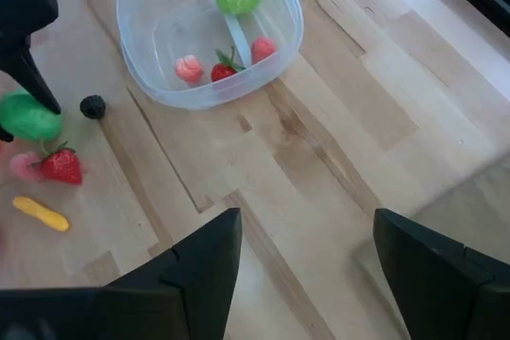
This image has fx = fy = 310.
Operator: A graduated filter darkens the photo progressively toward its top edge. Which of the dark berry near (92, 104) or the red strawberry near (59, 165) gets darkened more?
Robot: the dark berry
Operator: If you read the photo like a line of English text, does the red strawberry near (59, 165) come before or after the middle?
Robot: before
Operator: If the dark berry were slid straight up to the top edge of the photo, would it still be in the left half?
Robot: yes
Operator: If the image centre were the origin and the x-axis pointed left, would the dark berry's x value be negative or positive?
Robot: positive
